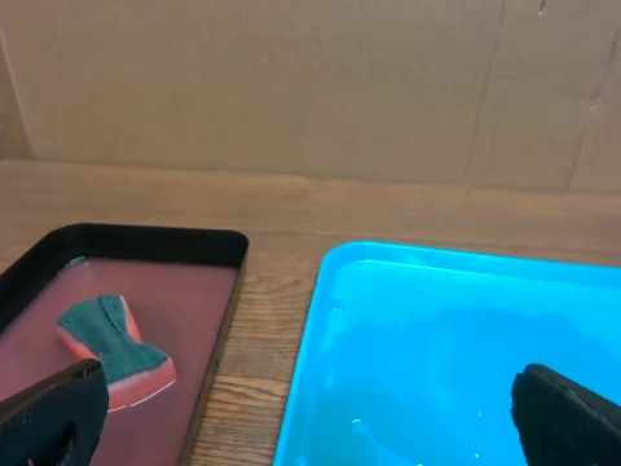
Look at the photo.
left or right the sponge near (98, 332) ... Left.
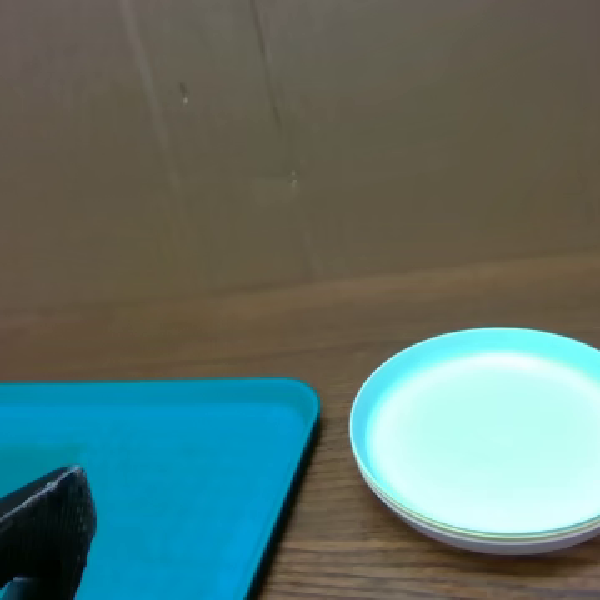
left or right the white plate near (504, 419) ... Right.
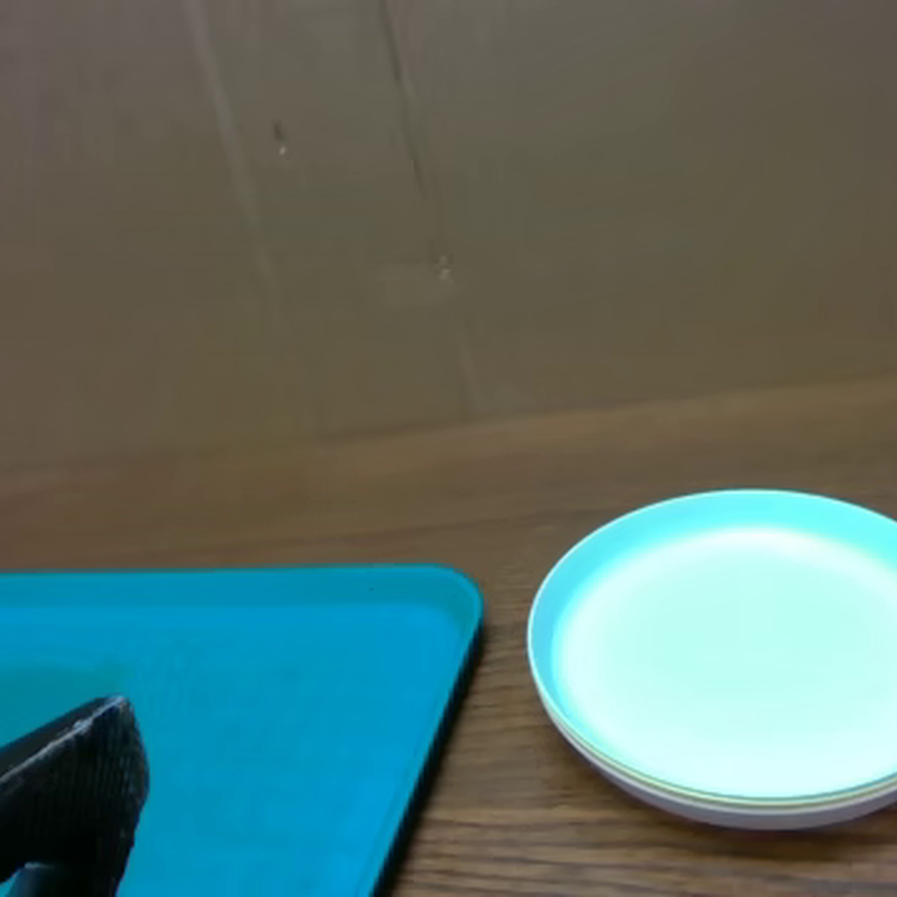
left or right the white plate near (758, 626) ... Right.
